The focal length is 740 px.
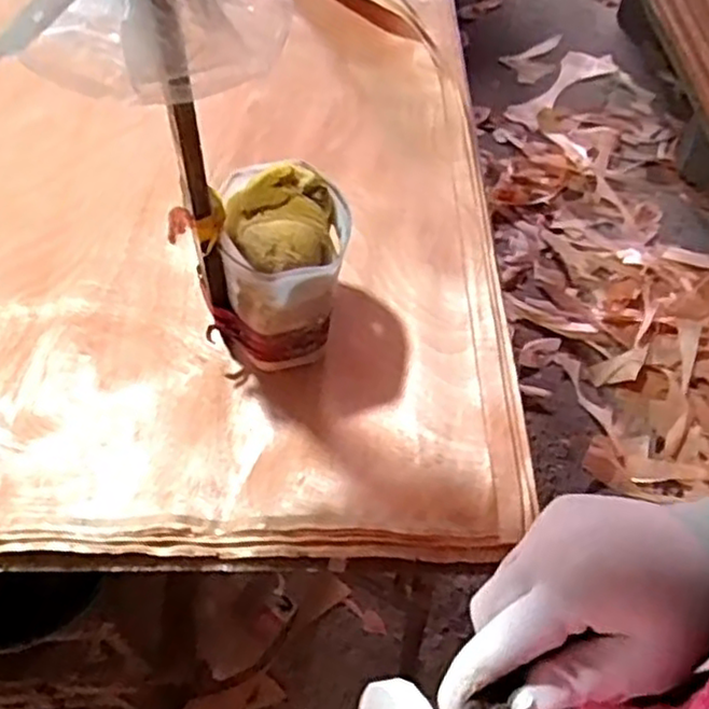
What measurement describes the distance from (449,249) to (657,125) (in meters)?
1.650

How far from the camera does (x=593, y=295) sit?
5.742 ft

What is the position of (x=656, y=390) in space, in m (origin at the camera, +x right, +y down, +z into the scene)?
(0.650, 0.078, 1.583)

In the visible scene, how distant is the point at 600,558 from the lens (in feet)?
1.019

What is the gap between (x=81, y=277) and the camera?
2.383 ft

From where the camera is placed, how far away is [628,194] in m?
1.972

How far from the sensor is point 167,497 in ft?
1.950

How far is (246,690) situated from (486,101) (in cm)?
169.7

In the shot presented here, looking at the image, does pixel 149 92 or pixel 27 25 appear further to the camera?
pixel 149 92

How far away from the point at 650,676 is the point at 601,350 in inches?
56.18

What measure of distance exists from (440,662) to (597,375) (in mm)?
704

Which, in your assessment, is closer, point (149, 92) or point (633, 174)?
point (149, 92)

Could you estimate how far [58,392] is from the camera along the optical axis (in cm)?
65.9

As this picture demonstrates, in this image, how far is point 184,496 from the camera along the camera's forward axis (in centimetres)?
59.6

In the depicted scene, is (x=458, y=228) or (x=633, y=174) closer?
(x=458, y=228)

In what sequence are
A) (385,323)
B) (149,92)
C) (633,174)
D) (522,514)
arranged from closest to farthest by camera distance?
(149,92) → (522,514) → (385,323) → (633,174)

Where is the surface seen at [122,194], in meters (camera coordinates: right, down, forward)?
(-0.250, -0.172, 0.793)

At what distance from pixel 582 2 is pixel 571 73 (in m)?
0.447

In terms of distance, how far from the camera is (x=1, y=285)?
28.80 inches

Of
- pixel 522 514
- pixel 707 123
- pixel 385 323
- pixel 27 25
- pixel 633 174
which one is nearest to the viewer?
pixel 27 25

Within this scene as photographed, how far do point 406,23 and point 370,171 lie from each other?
0.819 ft

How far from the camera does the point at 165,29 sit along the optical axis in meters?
0.388

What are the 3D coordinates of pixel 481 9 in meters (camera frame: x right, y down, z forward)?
(0.439, -1.198, 2.553)
